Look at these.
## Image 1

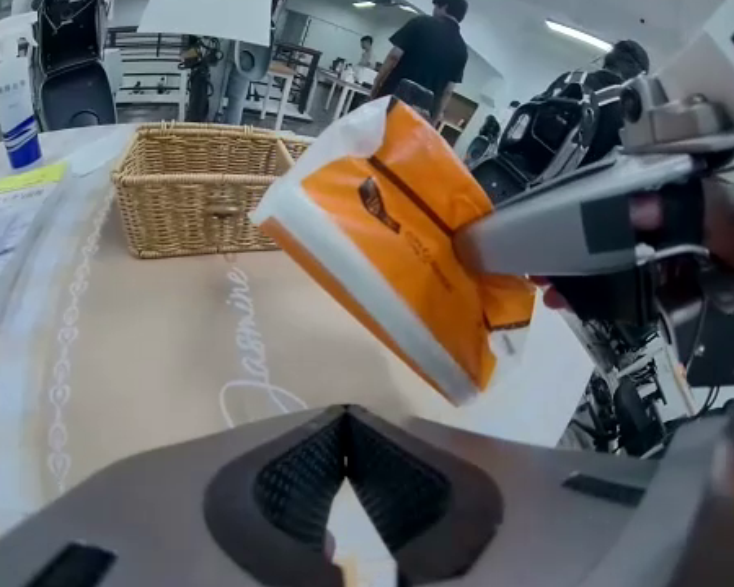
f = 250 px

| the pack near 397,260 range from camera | 9.8 cm. |
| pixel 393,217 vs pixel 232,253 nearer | Pixel 393,217. |
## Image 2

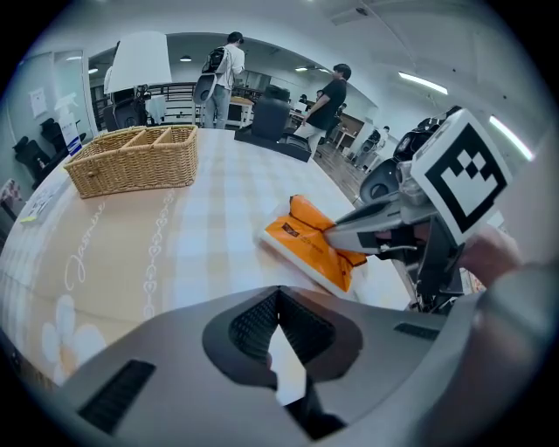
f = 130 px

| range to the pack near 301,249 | 17.5 cm. |
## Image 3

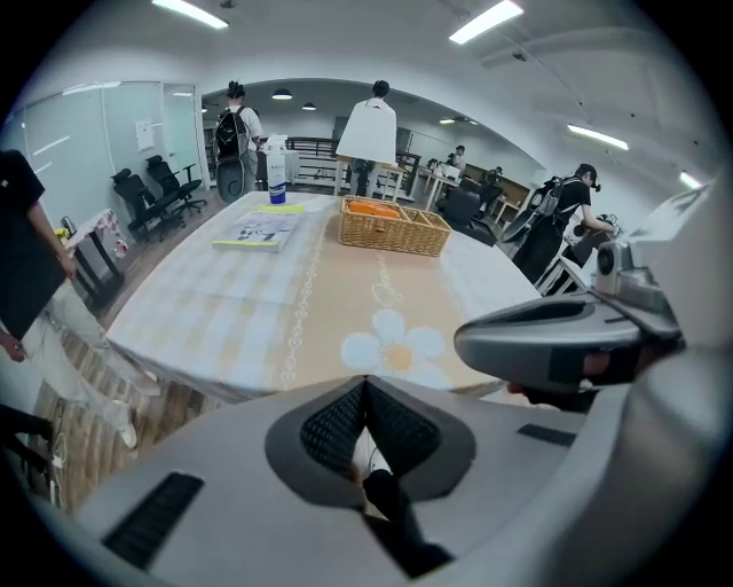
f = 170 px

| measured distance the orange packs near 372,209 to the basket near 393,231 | 8.2 cm. |
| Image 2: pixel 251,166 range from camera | 34.4 cm. |
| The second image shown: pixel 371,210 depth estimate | 14.6 cm. |
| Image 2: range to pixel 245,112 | 256.1 cm. |
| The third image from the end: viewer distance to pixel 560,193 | 7.4 cm. |
